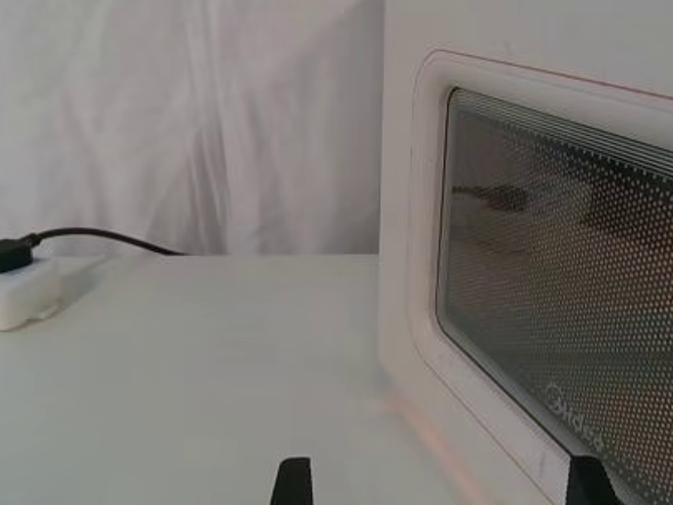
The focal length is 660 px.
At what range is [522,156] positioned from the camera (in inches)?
10.11

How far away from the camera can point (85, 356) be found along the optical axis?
1.534ft

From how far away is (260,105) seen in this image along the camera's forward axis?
64.6cm

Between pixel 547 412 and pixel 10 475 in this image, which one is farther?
pixel 10 475

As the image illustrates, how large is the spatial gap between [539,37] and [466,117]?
6.8cm

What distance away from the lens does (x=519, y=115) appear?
0.253m

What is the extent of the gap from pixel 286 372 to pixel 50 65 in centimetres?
39.6

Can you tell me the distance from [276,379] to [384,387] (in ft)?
0.231

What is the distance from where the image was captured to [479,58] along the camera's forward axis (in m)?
0.265

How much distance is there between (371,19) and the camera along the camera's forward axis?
2.018ft

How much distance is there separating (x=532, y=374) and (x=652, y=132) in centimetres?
12.2

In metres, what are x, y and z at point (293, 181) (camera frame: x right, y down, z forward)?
(-0.042, -0.071, 0.673)

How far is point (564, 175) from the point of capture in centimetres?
23.4

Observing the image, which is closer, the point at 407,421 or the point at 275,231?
the point at 407,421

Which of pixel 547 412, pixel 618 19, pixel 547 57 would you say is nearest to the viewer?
pixel 618 19

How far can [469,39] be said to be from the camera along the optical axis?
270 millimetres

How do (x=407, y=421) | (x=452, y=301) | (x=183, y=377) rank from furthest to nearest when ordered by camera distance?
(x=183, y=377) > (x=407, y=421) > (x=452, y=301)

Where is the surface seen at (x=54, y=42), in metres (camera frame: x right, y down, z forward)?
(-0.258, -0.193, 0.630)

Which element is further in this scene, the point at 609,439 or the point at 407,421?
the point at 407,421

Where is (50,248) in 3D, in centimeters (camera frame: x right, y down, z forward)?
(-28.0, -0.4, 67.9)

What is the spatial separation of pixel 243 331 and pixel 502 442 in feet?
0.824

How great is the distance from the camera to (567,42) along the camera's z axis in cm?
21.2

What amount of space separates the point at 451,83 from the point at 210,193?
424mm
